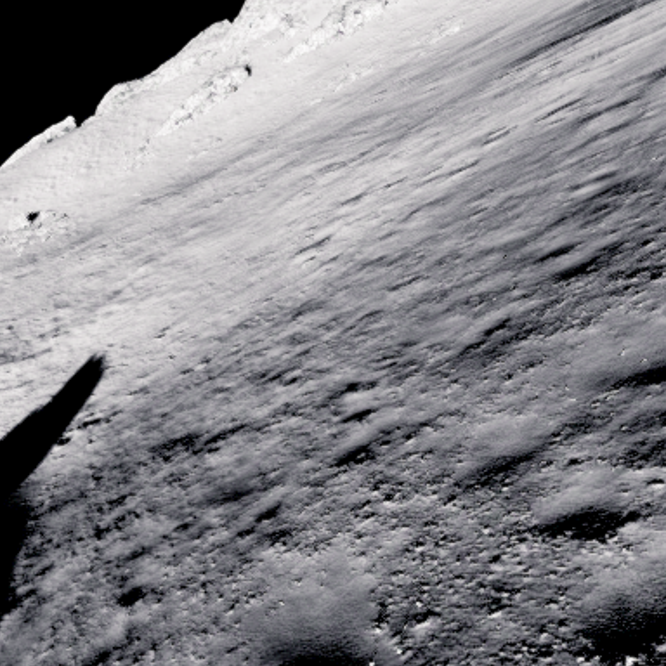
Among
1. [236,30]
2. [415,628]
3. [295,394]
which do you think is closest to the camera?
[415,628]

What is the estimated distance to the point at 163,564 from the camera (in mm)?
7671

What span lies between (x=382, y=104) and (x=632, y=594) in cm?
3840

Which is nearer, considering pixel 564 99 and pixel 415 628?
pixel 415 628

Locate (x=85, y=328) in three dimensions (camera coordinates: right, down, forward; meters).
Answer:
(-13.40, -0.25, 28.60)

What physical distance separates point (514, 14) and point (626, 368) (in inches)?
1806

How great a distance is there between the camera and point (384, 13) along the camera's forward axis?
2313 inches

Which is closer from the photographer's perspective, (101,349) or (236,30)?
(101,349)

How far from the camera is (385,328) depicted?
1089 centimetres

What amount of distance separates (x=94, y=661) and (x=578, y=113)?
16454 millimetres

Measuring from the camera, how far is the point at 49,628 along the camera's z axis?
784 cm

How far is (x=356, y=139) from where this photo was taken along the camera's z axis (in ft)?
105

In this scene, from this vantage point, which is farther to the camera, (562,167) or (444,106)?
(444,106)

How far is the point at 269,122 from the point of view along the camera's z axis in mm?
53438

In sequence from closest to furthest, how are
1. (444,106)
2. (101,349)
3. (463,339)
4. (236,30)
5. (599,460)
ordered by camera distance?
1. (599,460)
2. (463,339)
3. (101,349)
4. (444,106)
5. (236,30)

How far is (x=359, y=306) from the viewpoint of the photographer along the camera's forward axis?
42.5 ft

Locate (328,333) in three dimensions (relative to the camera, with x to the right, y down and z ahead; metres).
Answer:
(-0.16, 0.04, 12.61)

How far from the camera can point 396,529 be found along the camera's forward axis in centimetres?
564

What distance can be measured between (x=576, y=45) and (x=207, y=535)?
23848 millimetres

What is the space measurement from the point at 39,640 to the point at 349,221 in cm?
1641

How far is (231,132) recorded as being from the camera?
56.1 m

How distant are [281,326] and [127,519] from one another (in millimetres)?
6949

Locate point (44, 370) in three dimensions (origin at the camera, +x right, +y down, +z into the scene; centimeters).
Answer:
(-1474, 188, 2657)
